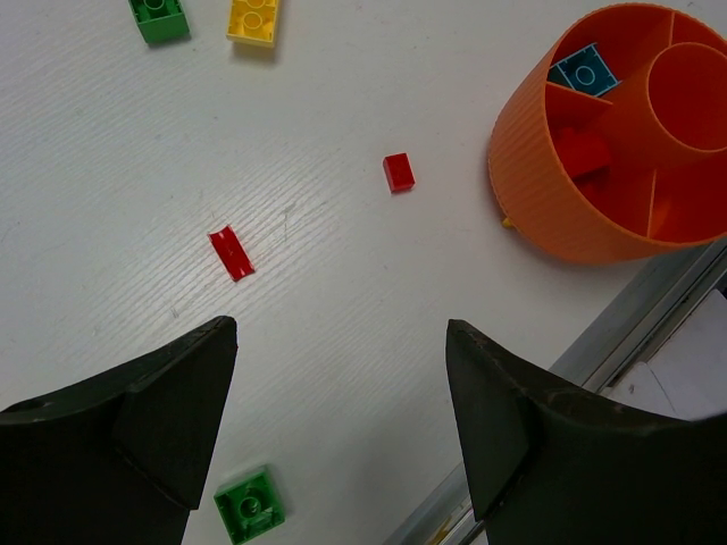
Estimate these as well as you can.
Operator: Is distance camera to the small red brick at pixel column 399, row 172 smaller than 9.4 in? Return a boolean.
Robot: false
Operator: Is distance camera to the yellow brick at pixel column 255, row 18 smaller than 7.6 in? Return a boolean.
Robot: false
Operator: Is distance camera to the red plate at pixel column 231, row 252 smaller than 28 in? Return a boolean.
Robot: true
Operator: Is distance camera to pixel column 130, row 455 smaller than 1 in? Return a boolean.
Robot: false
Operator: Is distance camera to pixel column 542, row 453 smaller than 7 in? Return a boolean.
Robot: true
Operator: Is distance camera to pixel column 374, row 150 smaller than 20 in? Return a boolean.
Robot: true
